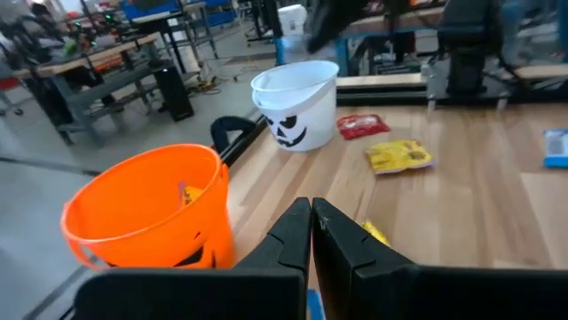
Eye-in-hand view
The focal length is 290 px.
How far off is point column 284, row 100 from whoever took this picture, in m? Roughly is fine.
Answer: 0.43 m from the camera.
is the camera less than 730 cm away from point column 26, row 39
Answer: yes
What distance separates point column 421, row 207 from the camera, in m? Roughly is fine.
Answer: I'd say 0.34 m.
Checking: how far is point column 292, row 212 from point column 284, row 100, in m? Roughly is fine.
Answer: Estimated: 0.36 m.
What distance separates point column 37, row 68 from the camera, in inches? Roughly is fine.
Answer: Close to 106 in.
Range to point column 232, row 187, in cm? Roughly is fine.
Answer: 45 cm from the camera.
